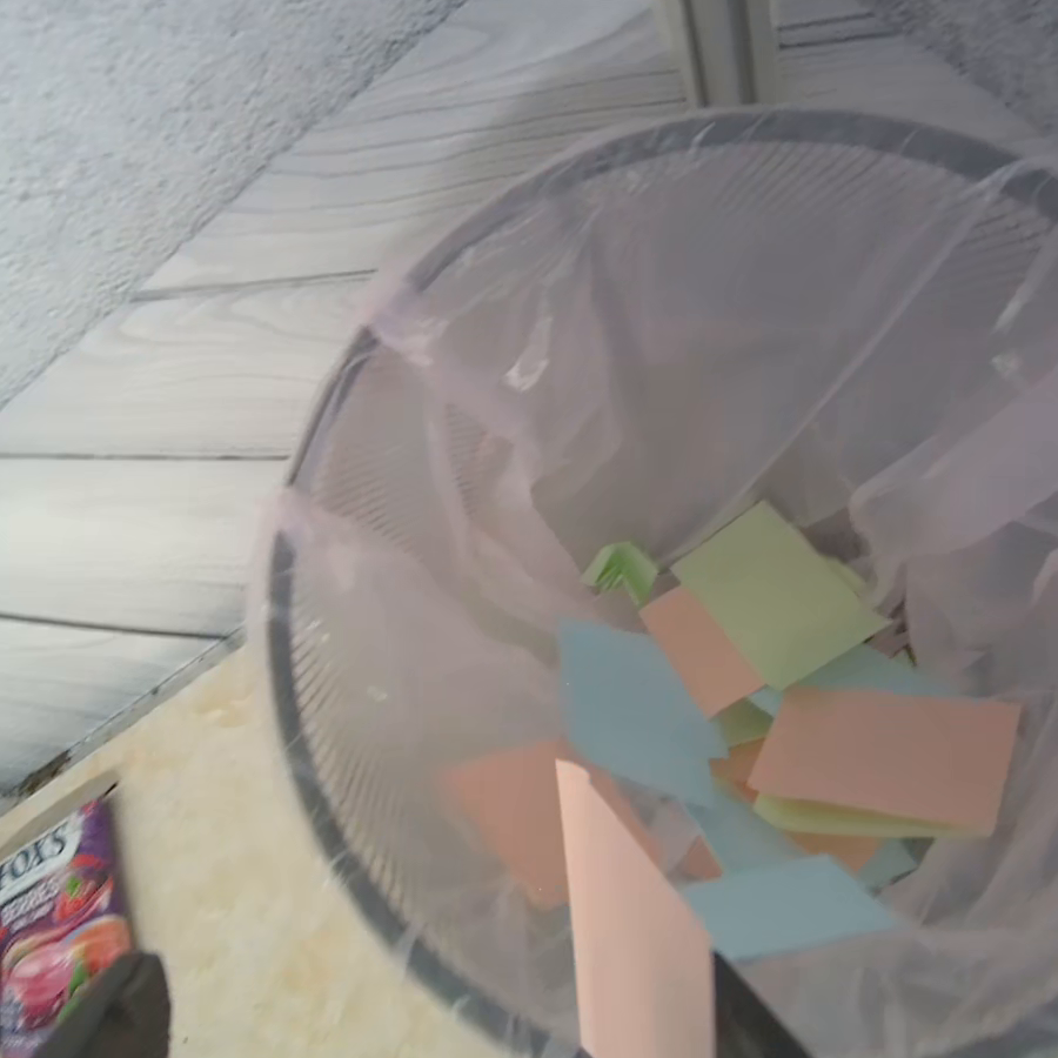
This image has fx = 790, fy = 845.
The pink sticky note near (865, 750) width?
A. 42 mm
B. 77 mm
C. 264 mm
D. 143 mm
A
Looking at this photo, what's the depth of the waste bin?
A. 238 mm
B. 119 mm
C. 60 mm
A
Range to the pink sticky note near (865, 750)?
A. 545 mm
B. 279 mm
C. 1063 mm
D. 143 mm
B
